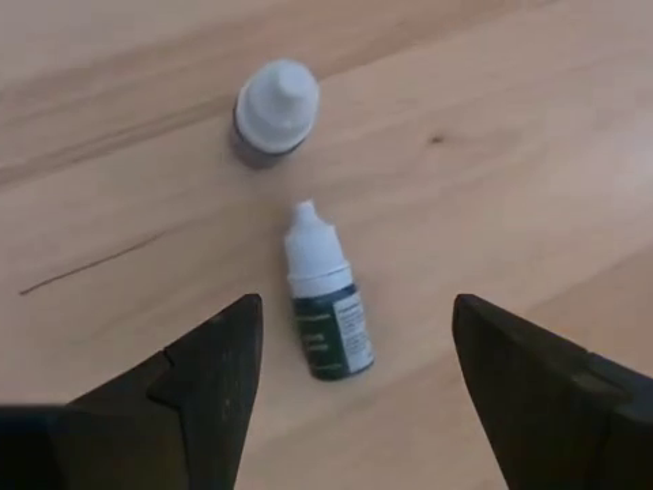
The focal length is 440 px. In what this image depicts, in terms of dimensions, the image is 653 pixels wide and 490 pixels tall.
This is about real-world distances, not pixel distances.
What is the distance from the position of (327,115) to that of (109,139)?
6.1 cm

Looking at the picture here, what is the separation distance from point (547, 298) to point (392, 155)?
0.074 metres

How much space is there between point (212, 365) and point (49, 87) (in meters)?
0.089

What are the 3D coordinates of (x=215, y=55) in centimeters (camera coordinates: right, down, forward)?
(-3.1, -5.3, 12.2)

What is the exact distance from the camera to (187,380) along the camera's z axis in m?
0.065

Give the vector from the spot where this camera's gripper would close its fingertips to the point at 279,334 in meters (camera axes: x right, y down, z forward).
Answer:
(-0.020, 0.008, 0.021)

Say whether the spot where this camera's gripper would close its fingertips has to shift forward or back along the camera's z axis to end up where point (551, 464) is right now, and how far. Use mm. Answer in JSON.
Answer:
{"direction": "back", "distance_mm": 43}

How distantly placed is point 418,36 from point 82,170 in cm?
10.6

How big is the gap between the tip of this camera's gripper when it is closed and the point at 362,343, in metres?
0.012

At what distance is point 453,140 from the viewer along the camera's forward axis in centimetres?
14.2

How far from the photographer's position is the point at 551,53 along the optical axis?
14.9 centimetres

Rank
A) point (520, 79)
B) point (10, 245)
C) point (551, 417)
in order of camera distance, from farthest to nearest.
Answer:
point (520, 79) → point (10, 245) → point (551, 417)

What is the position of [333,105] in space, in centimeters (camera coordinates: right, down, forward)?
(0.2, -4.1, 13.1)

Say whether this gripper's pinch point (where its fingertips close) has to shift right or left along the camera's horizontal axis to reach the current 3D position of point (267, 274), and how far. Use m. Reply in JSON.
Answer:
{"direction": "left", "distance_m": 0.023}

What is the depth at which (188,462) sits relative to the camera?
0.218 feet

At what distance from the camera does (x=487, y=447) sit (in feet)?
0.276

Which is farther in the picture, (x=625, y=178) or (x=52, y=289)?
(x=625, y=178)

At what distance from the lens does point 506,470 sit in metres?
0.079

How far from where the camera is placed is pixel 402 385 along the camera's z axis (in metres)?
0.141

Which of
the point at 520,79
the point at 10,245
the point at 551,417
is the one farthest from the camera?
the point at 520,79

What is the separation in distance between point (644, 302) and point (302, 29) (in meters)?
0.153

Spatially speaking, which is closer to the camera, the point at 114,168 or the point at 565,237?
the point at 114,168

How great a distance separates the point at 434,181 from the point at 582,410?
9.0 centimetres

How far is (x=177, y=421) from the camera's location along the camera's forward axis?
6.2 centimetres

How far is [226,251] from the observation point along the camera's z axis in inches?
4.94

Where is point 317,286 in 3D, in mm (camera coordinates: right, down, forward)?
(-2, 11, 113)

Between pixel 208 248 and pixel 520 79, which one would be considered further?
pixel 520 79
